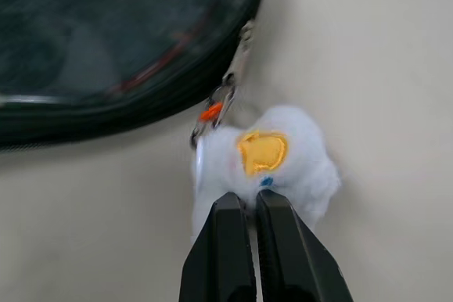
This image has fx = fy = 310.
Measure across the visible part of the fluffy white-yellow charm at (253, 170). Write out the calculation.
Physical span ≈ 4.8 cm
Opposite edges: (196, 176), (333, 164)
Apparent span = √((333 - 196)² + (176 - 164)²) = 138 px
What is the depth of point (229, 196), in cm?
9.0
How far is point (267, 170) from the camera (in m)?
0.096
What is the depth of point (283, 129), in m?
0.105
